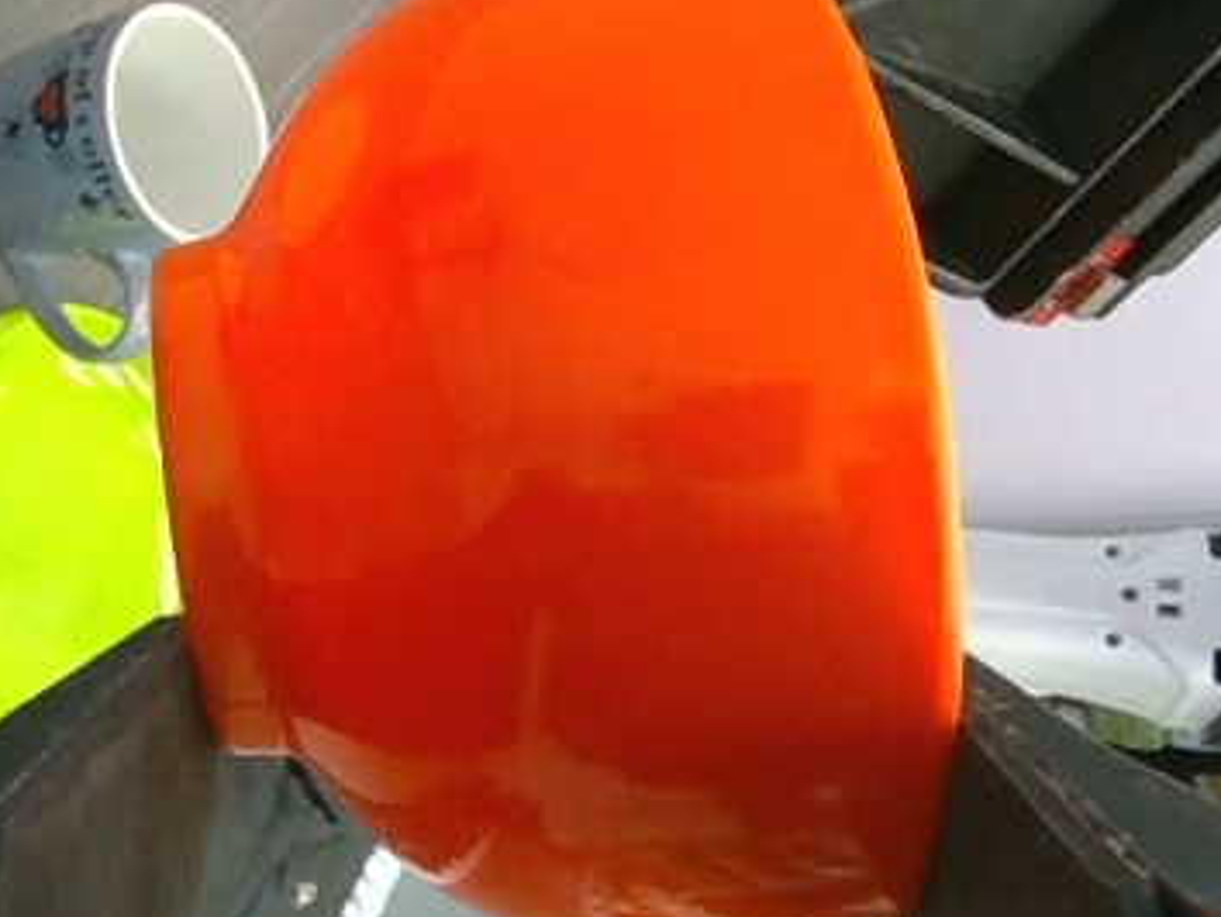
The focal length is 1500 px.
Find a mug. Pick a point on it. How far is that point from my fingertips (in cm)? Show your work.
Where the fingertips would meet: pixel (534, 629), depth: about 14.9 cm
Mug: pixel (94, 149), depth: about 40.0 cm
Ahead = object depth - fingertip depth = 40.0 - 14.9 = 25.1 cm
Right of the fingertips: about -12.3 cm
Down from the fingertips: about -9.8 cm
Straight-line distance = sqrt(ahead^2 + right^2 + down^2) = sqrt(25.1^2 + (-12.3)^2 + (-9.8)^2) = 29.6 cm
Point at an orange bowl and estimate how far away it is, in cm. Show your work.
Pixel: (550, 356)
Edge pixels: (171, 497), (942, 401)
Apparent span = sqrt((942 - 171)^2 + (497 - 401)^2) = 777 px
True span: about 6.3 cm
Distance from the camera = focal length * true span / apparent span = 1500 * 6.3 / 777 = 12.2 cm
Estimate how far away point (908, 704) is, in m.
0.112
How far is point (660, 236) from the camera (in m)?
0.113
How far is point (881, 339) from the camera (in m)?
0.109
